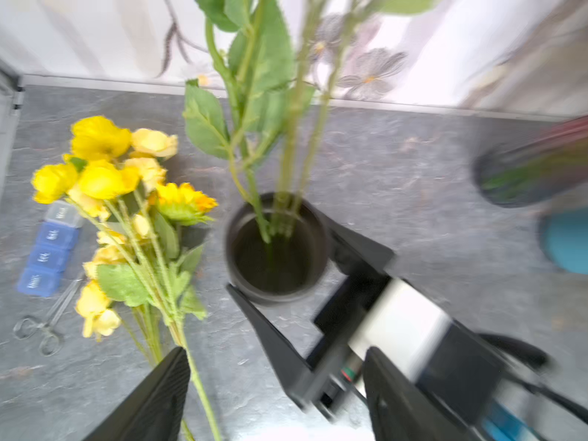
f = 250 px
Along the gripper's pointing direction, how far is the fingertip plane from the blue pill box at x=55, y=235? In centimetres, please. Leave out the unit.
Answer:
22.2
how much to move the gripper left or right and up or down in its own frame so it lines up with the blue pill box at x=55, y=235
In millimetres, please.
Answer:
left: 287, down: 77
